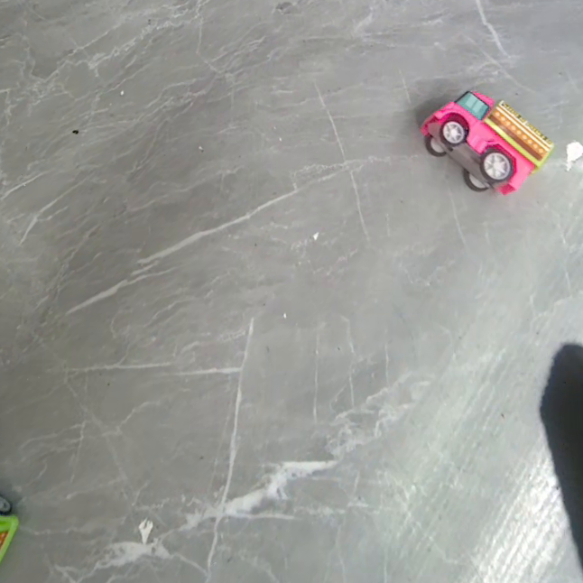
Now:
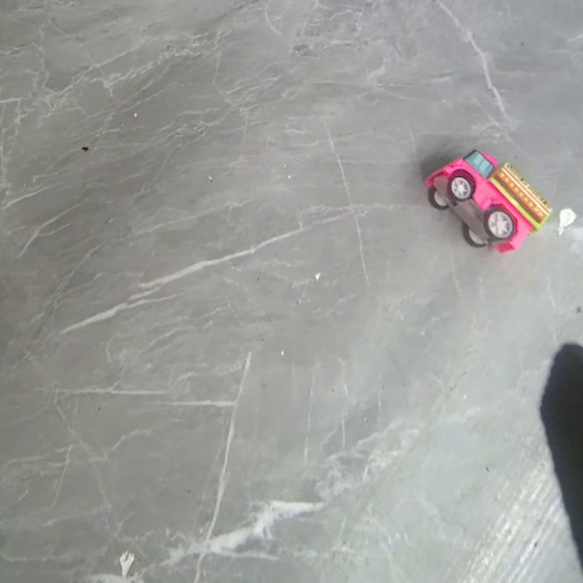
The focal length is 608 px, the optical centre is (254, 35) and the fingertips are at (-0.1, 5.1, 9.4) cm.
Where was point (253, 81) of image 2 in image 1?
[237, 46]
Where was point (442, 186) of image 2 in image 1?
[437, 132]
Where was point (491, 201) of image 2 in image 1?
[487, 143]
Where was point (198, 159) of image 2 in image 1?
[188, 130]
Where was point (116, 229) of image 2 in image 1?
[112, 208]
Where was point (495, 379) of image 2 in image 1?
[506, 324]
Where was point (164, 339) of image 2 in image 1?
[166, 312]
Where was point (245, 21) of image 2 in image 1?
out of view
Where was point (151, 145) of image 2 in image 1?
[140, 121]
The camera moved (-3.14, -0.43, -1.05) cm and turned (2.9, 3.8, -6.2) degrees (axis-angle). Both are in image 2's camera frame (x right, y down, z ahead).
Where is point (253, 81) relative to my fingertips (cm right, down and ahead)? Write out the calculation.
Match in image 1: (237, 46)
Lens distortion: small
Without the rotation = (237, 46) rotated by (-2.9, -3.8, 6.2) degrees = (194, 73)
Disparity in x = 194 - 253 = -59 px
Pixels from centre = 194 - 254 = -60 px
Depth = (focal length * move right - pixels from centre * move ahead) / disparity = (608 * (-3.14) - (-60) * (-1.05)) / (-59) = (-1909.12 - 63) / (-59) = -1972.12 / (-59) = 33.4 cm
Right of the camera = (x - centre x) * depth / focal length = (253 - 254) * 33.4 / 608 = -0.1 cm
Down from the camera = (y - centre y) * depth / focal length = (81 - 35) * 33.4 / 608 = 2.5 cm
Offset = (right, down, depth) - fingertips = (-0.1, 2.5, 33.4) - (-0.1, 5.1, 9.4) = (0.0, -2.6, 24.0) cm
Between the fingers? no
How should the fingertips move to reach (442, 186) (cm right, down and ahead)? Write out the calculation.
Match in image 1: (437, 132)
Lens distortion: small
Without the rotation = (437, 132) rotated by (-2.9, -3.8, 6.2) degrees = (382, 179)
Disparity in x = 382 - 442 = -60 px
Pixels from centre = 382 - 254 = 128 px
Depth = (focal length * move right - pixels from centre * move ahead) / disparity = (608 * (-3.14) - 128 * (-1.05)) / (-60) = (-1909.12 - (-134.4)) / (-60) = -1774.72 / (-60) = 29.6 cm
Right of the camera ~ 9.2 cm
Down from the camera ~ 6.9 cm
Offset = (right, down, depth) - fingertips = (9.2, 6.9, 29.6) - (-0.1, 5.1, 9.4) = (9.3, 1.8, 20.2) cm
Between the fingers? no
